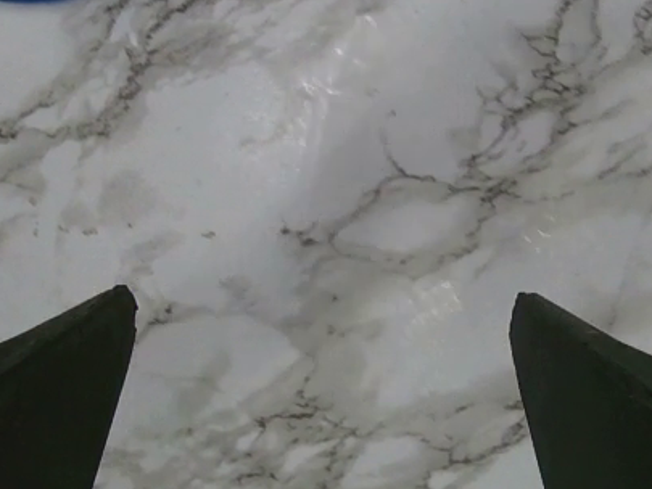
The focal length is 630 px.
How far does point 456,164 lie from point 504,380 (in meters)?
0.09

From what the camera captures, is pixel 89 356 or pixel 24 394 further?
pixel 89 356

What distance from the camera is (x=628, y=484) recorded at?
8.8 centimetres

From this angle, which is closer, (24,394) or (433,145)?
(24,394)

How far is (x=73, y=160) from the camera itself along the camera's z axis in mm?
268

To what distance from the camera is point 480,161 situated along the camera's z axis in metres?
0.24

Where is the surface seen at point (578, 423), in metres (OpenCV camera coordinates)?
(0.043, 0.031, 0.106)

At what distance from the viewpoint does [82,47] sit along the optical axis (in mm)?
253

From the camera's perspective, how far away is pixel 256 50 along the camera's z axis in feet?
0.79

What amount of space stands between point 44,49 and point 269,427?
188 millimetres

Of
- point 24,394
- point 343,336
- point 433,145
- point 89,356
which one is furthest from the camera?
point 343,336

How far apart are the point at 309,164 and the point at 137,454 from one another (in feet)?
0.55

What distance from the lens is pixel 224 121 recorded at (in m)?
0.25

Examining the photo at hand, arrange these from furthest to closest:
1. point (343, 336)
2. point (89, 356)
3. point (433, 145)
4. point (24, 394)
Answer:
1. point (343, 336)
2. point (433, 145)
3. point (89, 356)
4. point (24, 394)

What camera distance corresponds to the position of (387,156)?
24.3 centimetres

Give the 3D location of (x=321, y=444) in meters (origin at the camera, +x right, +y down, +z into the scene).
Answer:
(-0.002, 0.091, 0.288)

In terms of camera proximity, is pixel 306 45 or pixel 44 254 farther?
pixel 44 254

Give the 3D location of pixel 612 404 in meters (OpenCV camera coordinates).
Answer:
(0.043, 0.024, 0.092)

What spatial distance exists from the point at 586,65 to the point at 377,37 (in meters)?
0.08

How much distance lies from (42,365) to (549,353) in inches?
3.64

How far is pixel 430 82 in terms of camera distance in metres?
0.23

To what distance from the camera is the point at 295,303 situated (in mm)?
269

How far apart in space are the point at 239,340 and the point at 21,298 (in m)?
0.10
